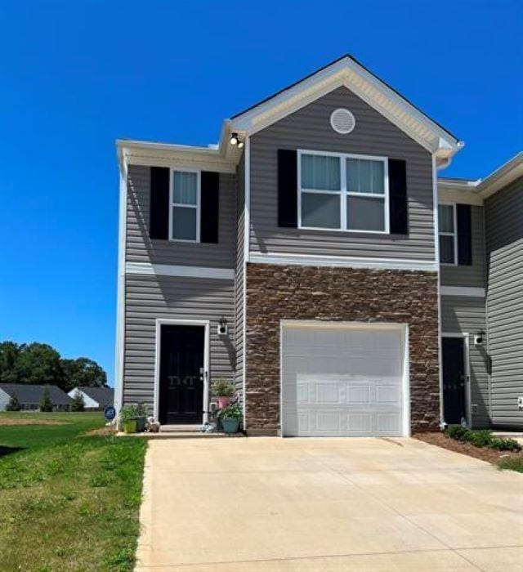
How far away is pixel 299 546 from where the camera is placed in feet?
20.4

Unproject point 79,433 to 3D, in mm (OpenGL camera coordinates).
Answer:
(-3729, -3025, -14617)

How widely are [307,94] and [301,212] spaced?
7.92 ft

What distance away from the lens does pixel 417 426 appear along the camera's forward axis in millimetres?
13875

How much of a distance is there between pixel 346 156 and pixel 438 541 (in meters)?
9.49

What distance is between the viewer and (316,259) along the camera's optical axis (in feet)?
46.2

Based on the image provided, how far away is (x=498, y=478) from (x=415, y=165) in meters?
7.28

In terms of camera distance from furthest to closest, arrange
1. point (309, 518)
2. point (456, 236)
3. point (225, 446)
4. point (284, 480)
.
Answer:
1. point (456, 236)
2. point (225, 446)
3. point (284, 480)
4. point (309, 518)

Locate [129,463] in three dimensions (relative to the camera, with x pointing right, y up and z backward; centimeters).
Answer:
(-180, -243, -973)

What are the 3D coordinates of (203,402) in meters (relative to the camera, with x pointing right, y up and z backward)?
(-1.18, -2.39, -14.65)

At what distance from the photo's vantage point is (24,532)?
6.31m

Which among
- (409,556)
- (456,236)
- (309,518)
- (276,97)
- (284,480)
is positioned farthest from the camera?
(456,236)

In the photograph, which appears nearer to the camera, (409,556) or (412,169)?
(409,556)

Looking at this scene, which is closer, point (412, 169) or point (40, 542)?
point (40, 542)

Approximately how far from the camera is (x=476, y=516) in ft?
24.4

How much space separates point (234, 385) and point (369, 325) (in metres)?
3.01

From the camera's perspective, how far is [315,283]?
14.0 meters

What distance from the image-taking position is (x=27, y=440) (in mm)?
14125

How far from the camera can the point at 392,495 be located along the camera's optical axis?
834 centimetres

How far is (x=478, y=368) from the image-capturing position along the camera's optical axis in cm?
1642

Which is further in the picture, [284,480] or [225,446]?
[225,446]

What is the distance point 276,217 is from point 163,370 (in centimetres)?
390

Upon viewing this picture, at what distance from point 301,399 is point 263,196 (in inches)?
159
